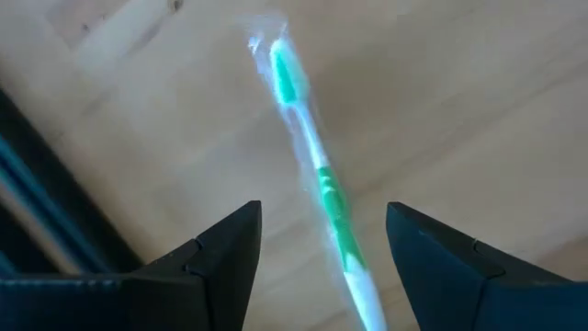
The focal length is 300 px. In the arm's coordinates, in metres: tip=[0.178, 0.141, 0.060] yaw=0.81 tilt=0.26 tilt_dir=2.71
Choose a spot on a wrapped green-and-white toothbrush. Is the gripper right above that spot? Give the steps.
Wrapped green-and-white toothbrush: at (317, 175)
Going straight down, the gripper lands at: (323, 190)
Gap right in the image ≈ -0.004 m
Gap up in the image ≈ 0.009 m
Image right, in the arm's axes = (cos(yaw), sin(yaw)) = (cos(0.81), sin(0.81)) = (0.689, 0.724)
Image up, in the arm's axes = (-sin(yaw), cos(yaw)) = (-0.724, 0.689)
Move = gap right × image right + gap up × image up = -0.004 × (0.689, 0.724) + 0.009 × (-0.724, 0.689) = (-0.009, 0.003) m
Goal = tip + move = (0.178, 0.141) + (-0.009, 0.003) = (0.169, 0.144) m
Distance to move = √((-0.009)² + 0.003²) = 0.009 m
Lined up (within 0.02 m)? 0.009 < 0.02, so yes
